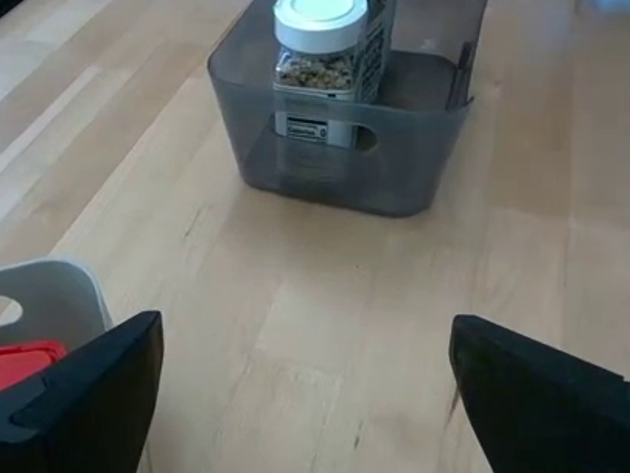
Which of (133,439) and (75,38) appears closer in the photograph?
(133,439)

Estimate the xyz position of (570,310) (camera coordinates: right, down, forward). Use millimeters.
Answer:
(127, 38, 270)

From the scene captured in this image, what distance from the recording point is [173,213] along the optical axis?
309 mm

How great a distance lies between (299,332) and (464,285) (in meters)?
0.09

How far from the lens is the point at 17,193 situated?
32.0 centimetres

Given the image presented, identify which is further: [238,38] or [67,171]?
[67,171]

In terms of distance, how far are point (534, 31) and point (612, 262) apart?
236mm

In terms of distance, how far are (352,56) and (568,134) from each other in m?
0.18

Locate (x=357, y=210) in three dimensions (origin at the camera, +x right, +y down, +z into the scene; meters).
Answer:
(0.024, -0.015, 0.312)

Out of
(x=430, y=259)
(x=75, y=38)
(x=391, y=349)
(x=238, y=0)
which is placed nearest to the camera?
(x=391, y=349)

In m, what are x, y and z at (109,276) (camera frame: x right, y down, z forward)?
(-0.118, 0.023, 0.278)

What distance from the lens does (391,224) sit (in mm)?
305

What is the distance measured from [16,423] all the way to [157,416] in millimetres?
187

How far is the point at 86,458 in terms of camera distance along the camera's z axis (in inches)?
2.58

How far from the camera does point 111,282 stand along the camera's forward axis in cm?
27.5

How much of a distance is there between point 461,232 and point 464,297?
45 mm

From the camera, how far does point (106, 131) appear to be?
361 millimetres

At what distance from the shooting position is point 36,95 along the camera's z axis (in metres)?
0.39

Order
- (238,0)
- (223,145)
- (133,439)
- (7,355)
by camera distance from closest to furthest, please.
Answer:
(133,439) < (7,355) < (223,145) < (238,0)

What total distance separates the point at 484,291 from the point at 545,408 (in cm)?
20.4

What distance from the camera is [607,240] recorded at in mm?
300

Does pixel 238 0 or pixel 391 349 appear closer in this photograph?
pixel 391 349

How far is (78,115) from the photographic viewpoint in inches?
14.71
